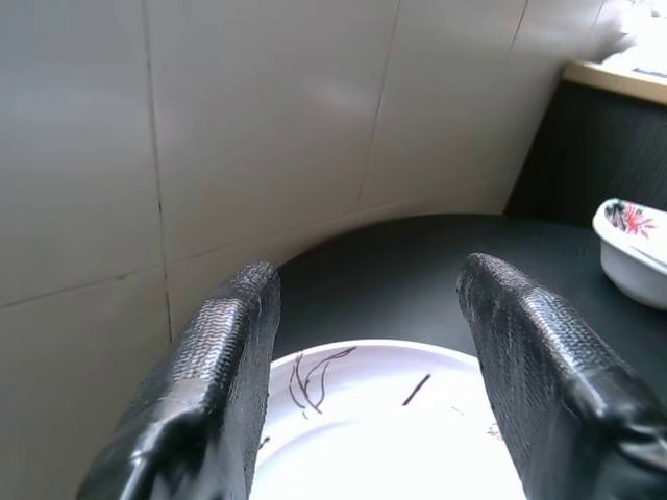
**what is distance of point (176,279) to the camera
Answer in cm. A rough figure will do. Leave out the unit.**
32

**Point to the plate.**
(386,439)

